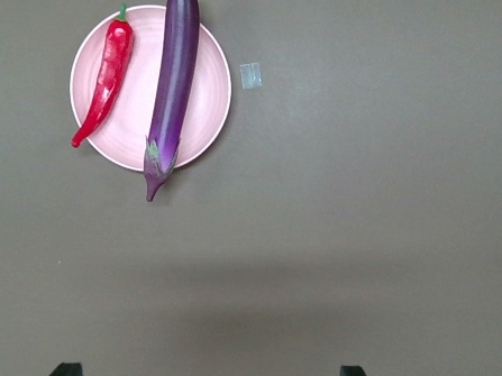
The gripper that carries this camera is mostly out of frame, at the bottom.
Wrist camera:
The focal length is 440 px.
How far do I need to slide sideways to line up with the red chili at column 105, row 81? left by 6.1 in
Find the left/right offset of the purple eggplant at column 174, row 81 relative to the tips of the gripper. left by 2.5 in
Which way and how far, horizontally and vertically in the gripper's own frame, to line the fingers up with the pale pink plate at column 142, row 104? left by 4.5 in, then up by 6.3 in
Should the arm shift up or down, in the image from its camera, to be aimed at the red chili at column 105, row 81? up
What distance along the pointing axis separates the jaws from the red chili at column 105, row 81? 14.9 in
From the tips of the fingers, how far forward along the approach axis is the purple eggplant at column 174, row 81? 13.5 in
